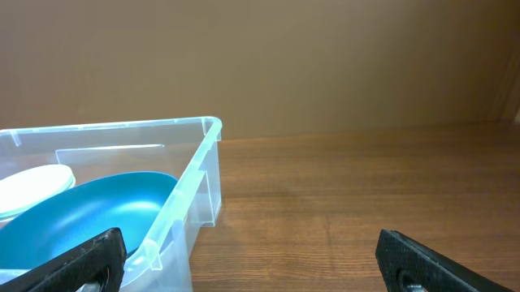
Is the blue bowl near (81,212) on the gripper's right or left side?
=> left
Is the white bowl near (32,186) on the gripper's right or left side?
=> left
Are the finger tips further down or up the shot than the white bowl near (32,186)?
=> down
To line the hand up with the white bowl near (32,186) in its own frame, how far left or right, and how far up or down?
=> left by 12.9 inches, down by 5.5 inches
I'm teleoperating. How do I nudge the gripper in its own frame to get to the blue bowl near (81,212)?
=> left by 9.6 inches, down by 6.4 inches, forward by 8.5 inches
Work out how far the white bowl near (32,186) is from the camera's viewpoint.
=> 14.8 inches
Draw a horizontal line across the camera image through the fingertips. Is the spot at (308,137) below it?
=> no
